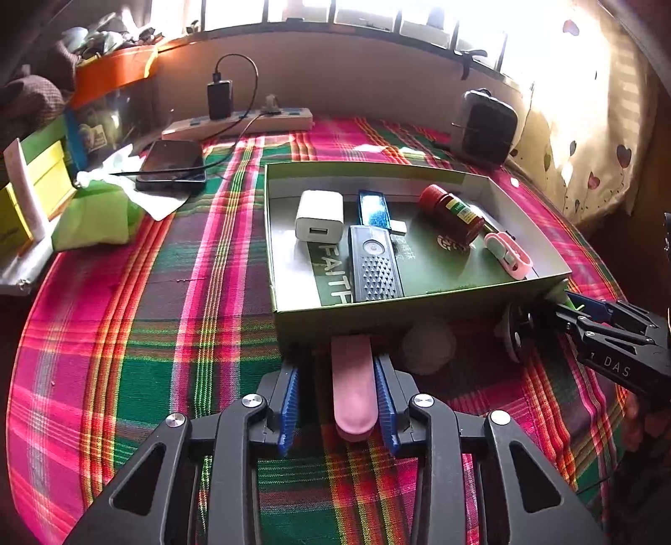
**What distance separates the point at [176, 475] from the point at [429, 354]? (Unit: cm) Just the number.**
12

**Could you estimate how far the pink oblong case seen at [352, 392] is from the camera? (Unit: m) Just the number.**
0.10

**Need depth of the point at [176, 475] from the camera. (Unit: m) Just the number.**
0.04

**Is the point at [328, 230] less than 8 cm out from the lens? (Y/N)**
N

